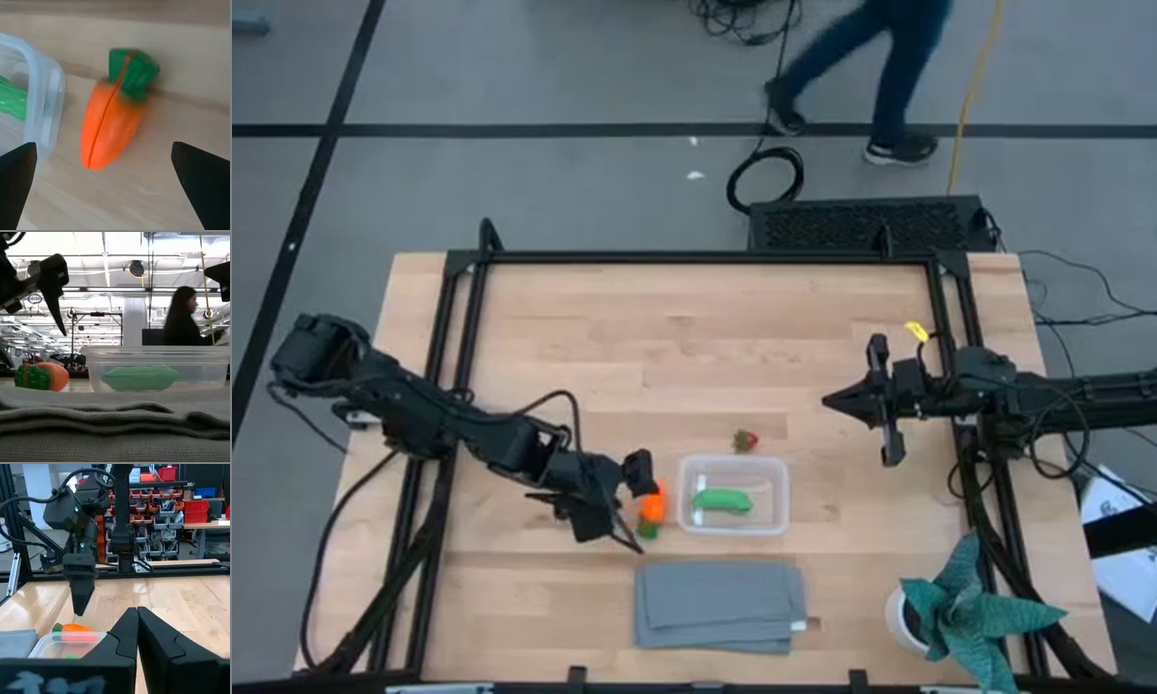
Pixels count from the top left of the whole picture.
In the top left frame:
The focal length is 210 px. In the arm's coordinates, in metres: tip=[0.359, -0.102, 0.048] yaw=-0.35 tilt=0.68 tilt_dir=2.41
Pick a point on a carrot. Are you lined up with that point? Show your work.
Carrot: pixel (112, 124)
Where the gripper would land if lowered straight down: (129, 142)
Gap right in the picture ≈ -0.007 m
Gap up in the picture ≈ 0.012 m
Picture right, in the arm's axes = (cos(yaw), sin(yaw)) = (cos(-0.35), sin(-0.35)) = (0.939, -0.343)
Picture up, in the arm's axes = (-sin(yaw), cos(yaw)) = (0.343, 0.939)
Move = gap right × picture right + gap up × picture up = -0.007 × (0.939, -0.343) + 0.012 × (0.343, 0.939) = (-0.002, 0.014) m
Target = tip + move = (0.359, -0.102) + (-0.002, 0.014) = (0.357, -0.088) m
Distance to move = √((-0.002)² + 0.014²) = 0.014 m
Lined up (within 0.02 m)? 0.014 < 0.02, so yes
